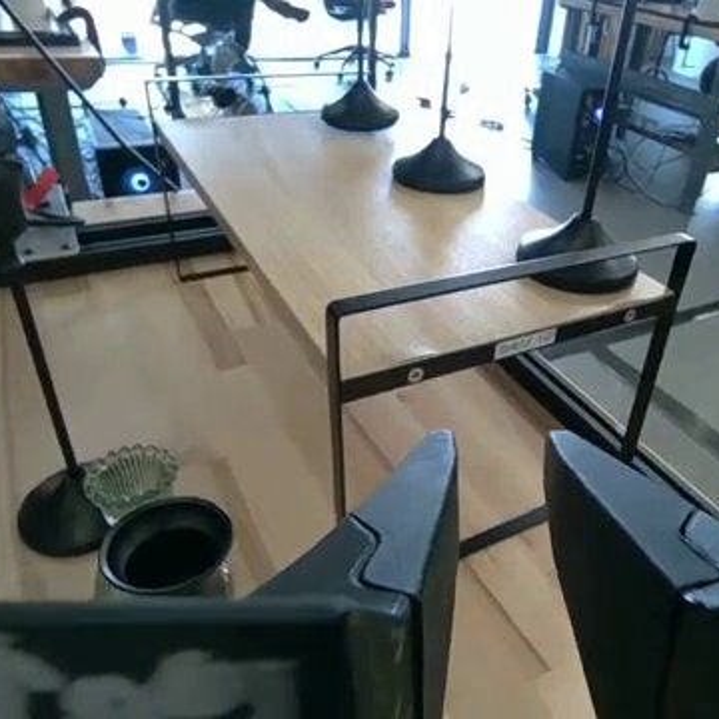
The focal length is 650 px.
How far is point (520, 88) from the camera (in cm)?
402.7
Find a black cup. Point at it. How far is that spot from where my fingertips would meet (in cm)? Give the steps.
Where the fingertips would meet: pixel (515, 465), depth ≈ 10.9 cm
Black cup: pixel (164, 548), depth ≈ 17.7 cm
Ahead = object depth - fingertip depth = 17.7 - 10.9 = 6.8 cm
Right of the fingertips ≈ -8.9 cm
Down from the fingertips ≈ 3.4 cm
Total distance = √(ahead² + right² + down²) = √(6.8² + (-8.9)² + 3.4²) = 11.7 cm
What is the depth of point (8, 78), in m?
1.29
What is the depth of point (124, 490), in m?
0.29
